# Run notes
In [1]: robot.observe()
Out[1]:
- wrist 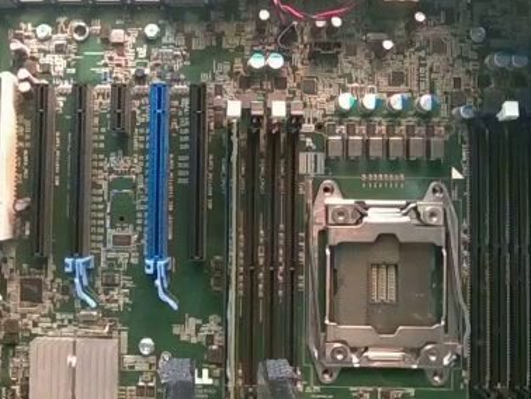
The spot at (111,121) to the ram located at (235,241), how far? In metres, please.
~0.088 m
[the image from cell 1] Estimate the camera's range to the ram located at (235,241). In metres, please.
~0.285 m
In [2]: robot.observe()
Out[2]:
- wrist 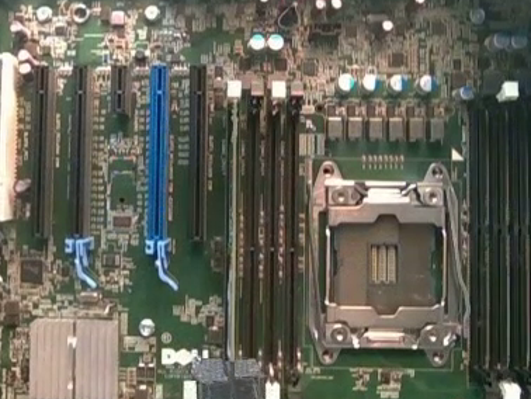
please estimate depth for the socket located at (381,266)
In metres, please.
~0.293 m
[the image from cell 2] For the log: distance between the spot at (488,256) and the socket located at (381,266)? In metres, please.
~0.055 m
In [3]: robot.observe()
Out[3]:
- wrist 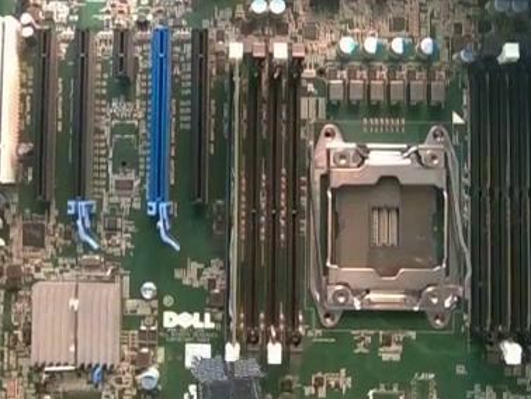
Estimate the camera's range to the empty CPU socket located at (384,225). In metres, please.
~0.293 m
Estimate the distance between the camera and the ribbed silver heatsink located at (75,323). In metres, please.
~0.277 m
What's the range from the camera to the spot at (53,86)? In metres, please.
~0.277 m
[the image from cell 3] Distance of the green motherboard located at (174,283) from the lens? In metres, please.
~0.287 m
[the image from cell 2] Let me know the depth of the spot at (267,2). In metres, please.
~0.286 m
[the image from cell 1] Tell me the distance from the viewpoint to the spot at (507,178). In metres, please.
~0.298 m
